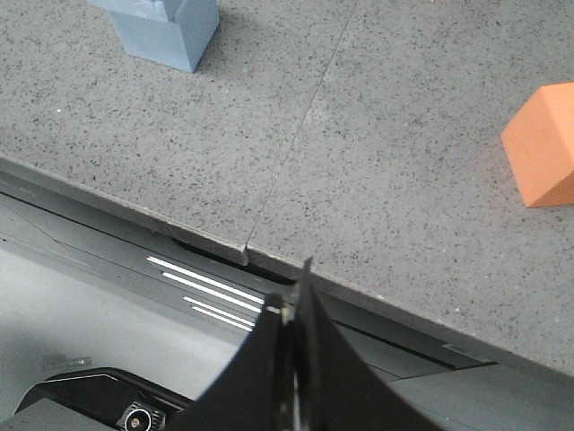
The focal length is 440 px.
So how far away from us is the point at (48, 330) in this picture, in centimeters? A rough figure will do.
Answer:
Around 113 centimeters.
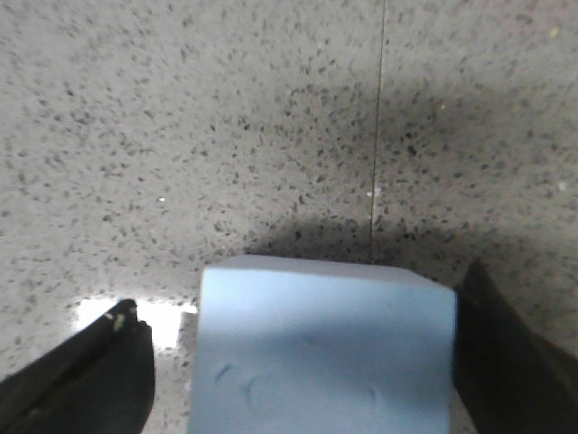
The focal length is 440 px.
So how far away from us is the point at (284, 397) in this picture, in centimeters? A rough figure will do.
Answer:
Around 10 centimeters.
